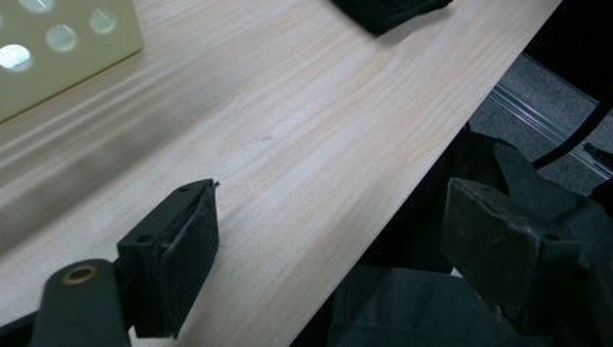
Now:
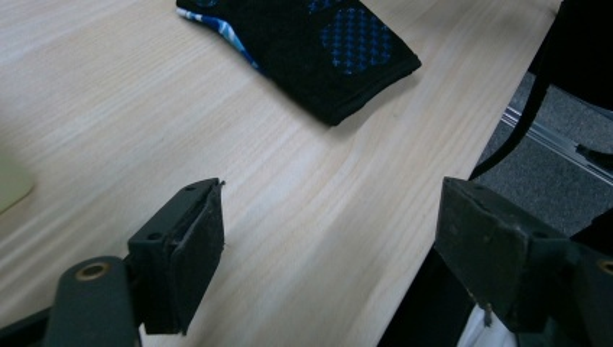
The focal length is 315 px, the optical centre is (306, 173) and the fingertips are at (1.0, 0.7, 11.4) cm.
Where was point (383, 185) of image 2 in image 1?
[420, 85]
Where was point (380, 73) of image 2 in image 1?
out of view
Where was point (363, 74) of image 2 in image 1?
out of view
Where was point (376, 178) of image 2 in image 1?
[414, 79]
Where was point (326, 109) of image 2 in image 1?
[376, 17]
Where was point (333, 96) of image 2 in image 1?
[382, 7]
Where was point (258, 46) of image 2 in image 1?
out of view
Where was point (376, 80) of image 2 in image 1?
[419, 1]
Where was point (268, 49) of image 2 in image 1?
out of view
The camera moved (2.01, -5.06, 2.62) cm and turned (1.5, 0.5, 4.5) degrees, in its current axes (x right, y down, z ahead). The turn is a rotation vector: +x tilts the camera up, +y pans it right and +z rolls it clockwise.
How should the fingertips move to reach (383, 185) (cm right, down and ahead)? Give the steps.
Same point in image 1: (420, 85)
Lens distortion: small
Without the rotation = (420, 85) rotated by (-1.5, -0.5, -4.5) degrees = (409, 86)
Shift in y = 86 - 185 = -99 px
Pixels from centre = 86 - 173 = -87 px
Depth = (focal length · move down - pixels from centre · move ahead) / shift = (315 · (-5.06) - (-87) · 2.62) / (-99) = (-1593.9 - (-227.94)) / (-99) = -1365.96 / (-99) = 13.8 cm
Right of the camera = (x - centre x) · depth / focal length = (383 - 306) · 13.8 / 315 = 3.4 cm
Down from the camera = (y - centre y) · depth / focal length = (185 - 173) · 13.8 / 315 = 0.5 cm
From the fingertips = (right, down, depth) - fingertips = (3.4, 0.5, 13.8) - (1.0, 0.7, 11.4) = (2.4, -0.2, 2.4) cm
If I closed now, would that point be between the fingertips? no
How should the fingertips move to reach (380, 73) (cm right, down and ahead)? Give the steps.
Same point in image 1: out of view, so can't triangulate
Depth ≈ 15.4 cm
Right of the camera = (x - centre x) · depth / focal length = (380 - 306) · 15.4 / 315 = 3.6 cm
Down from the camera = (y - centre y) · depth / focal length = (73 - 173) · 15.4 / 315 = -4.9 cm
From the fingertips = (right, down, depth) - fingertips = (3.6, -4.9, 15.4) - (1.0, 0.7, 11.4) = (2.6, -5.6, 4.0) cm
If I closed now, would that point be between the fingertips? no
